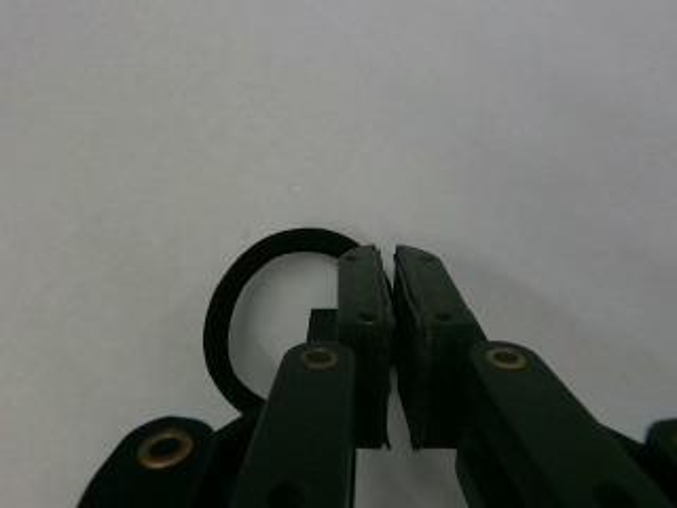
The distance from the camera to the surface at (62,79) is 155 millimeters.
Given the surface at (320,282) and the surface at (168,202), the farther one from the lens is the surface at (168,202).
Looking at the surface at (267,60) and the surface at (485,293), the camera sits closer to the surface at (485,293).
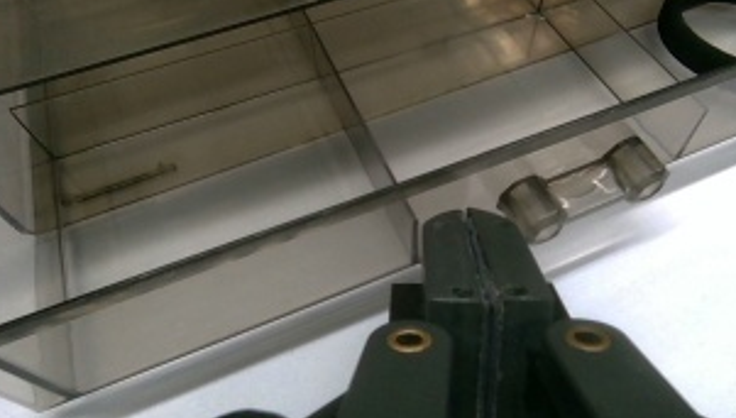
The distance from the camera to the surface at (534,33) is 166 millimeters.
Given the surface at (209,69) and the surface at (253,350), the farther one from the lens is the surface at (209,69).
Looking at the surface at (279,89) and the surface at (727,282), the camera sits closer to the surface at (727,282).
